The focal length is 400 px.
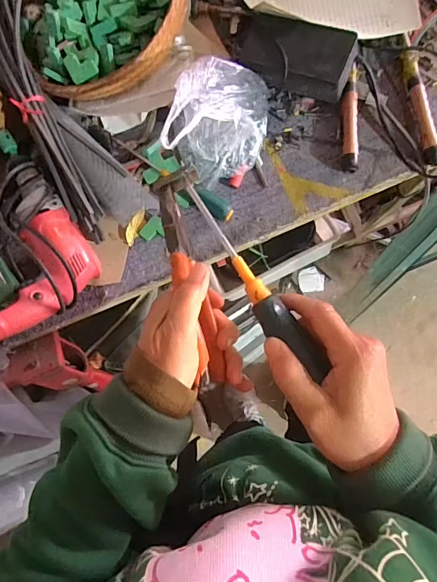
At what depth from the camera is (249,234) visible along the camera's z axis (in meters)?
0.638

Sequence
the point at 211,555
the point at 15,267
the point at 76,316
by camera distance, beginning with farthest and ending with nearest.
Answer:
1. the point at 76,316
2. the point at 15,267
3. the point at 211,555

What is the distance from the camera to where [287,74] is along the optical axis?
589mm

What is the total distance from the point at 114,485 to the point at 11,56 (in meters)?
0.636

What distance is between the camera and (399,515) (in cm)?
24.9

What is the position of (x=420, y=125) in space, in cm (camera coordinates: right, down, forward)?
(31.1, -25.4, 61.2)

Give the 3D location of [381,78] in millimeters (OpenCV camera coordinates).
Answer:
(265, -345, 644)

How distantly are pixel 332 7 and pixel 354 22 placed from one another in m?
0.044

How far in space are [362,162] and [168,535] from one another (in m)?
0.579

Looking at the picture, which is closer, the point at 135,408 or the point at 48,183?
the point at 135,408

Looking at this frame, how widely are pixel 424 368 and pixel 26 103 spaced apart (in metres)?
1.356

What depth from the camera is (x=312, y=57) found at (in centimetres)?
58.0

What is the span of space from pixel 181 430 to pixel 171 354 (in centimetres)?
5.6

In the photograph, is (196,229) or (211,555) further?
(196,229)

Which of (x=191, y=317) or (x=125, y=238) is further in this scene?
(x=125, y=238)

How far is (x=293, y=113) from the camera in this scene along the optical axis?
65.2 cm

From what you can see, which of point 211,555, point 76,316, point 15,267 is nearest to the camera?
point 211,555

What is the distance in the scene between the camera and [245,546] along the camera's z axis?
244 millimetres

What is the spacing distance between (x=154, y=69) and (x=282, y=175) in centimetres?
25.8

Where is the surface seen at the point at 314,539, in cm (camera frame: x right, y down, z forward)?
(6.2, 16.0, 25.6)

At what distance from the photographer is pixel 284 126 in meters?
0.652

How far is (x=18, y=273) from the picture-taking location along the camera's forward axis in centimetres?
59.5

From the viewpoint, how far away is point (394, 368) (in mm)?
1357
